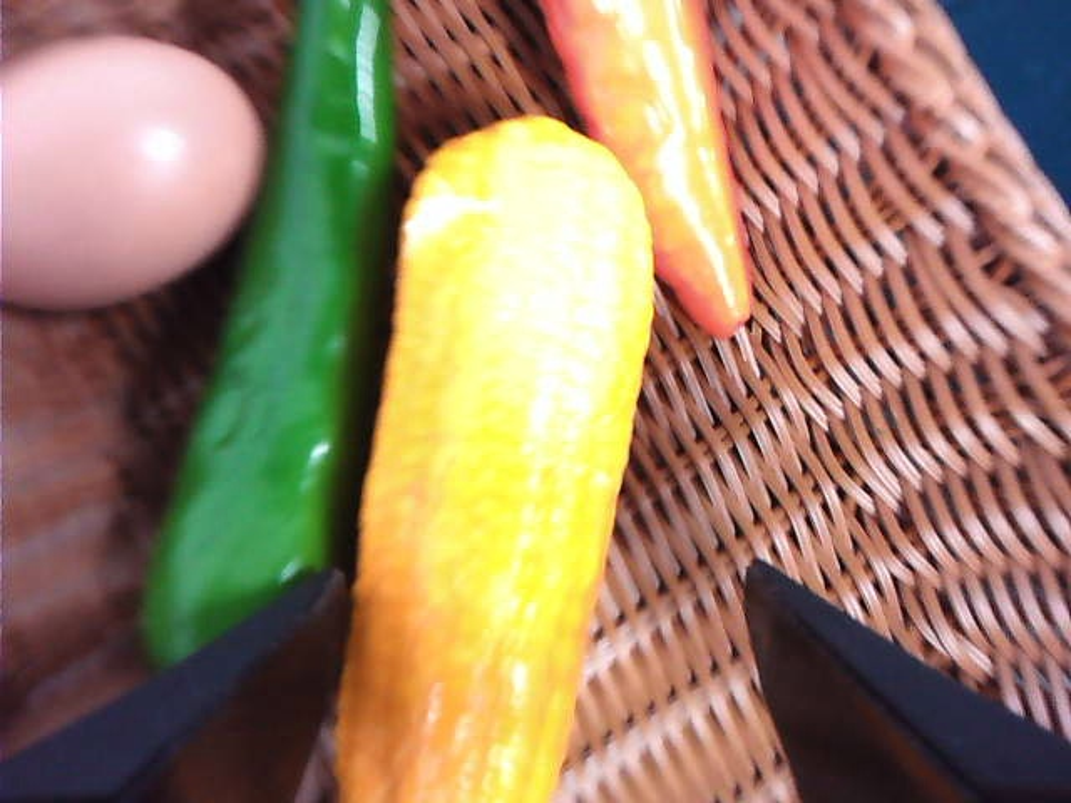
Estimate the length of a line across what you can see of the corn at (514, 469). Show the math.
True span: about 4.2 cm
Edge pixels: (373, 449), (619, 484)
Span in the image = sqrt((619 - 373)^2 + (484 - 449)^2) = 248 px
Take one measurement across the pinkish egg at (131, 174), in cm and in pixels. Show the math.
True span: about 4.6 cm
Edge pixels: (131, 39), (131, 296)
Span in the image = 296 - 39 = 257 px
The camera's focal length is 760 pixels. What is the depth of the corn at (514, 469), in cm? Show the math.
Distance = focal length * true span / span in the image = 760 * 4.2 / 248 = 12.9 cm
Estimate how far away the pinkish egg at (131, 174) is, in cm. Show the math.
Distance = focal length * true span / span in the image = 760 * 4.6 / 257 = 13.6 cm
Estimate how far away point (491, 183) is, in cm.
12.5
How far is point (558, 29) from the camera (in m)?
0.142
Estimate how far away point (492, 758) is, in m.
0.113
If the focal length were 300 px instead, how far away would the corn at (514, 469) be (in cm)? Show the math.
Distance = focal length * true span / span in the image = 300 * 4.2 / 248 = 5.1 cm
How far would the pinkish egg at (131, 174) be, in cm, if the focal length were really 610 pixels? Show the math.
Distance = focal length * true span / span in the image = 610 * 4.6 / 257 = 10.9 cm
